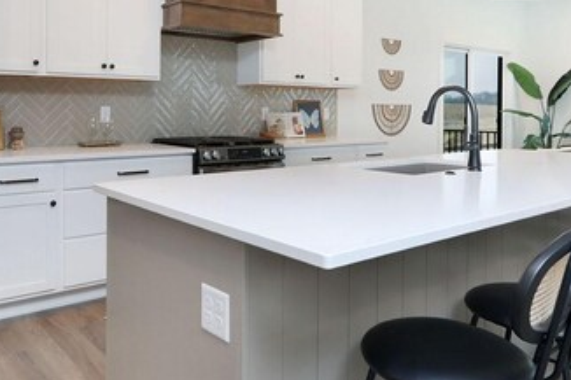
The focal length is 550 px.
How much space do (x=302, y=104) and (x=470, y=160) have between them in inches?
106

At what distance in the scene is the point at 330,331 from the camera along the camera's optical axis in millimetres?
1679

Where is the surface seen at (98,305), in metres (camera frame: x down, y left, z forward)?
(0.69, 1.15, 3.39)

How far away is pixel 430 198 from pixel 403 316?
45cm

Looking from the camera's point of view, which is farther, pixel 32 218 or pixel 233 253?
pixel 32 218

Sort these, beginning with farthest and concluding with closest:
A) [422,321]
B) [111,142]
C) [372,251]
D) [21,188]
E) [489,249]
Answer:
[111,142] → [21,188] → [489,249] → [422,321] → [372,251]

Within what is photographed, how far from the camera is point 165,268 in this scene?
1.70 metres

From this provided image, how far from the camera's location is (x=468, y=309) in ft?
7.24

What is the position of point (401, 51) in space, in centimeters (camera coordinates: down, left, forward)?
(-156, -129, 611)

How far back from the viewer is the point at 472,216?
4.93 ft

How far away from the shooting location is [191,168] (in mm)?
3648

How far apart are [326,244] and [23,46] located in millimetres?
2709

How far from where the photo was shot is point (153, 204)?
5.14 feet

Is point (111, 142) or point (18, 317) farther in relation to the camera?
point (111, 142)

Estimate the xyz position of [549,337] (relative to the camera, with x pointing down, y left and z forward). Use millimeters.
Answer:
(337, -617, 1408)

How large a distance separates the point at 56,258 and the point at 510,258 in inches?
93.7

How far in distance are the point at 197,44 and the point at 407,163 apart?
2.19m

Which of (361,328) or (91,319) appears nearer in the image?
(361,328)

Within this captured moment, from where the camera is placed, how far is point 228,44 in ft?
14.7

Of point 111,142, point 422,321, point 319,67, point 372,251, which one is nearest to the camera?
point 372,251

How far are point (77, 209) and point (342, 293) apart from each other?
2044mm

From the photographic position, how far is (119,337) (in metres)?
1.98

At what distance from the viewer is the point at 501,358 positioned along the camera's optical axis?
1.49 meters
